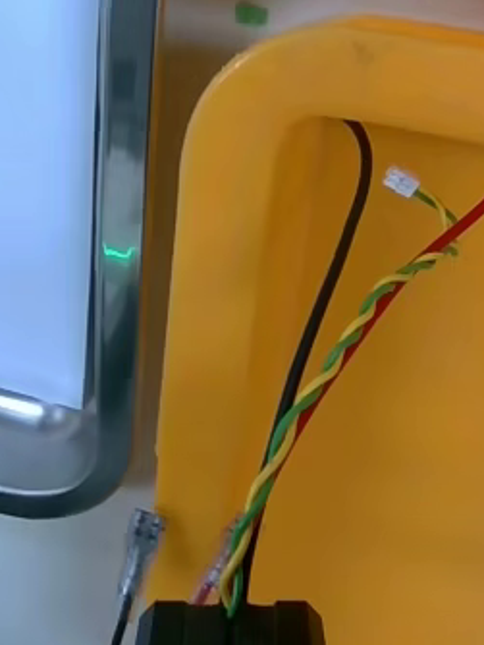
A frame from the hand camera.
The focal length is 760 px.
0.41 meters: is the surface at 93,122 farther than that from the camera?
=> No
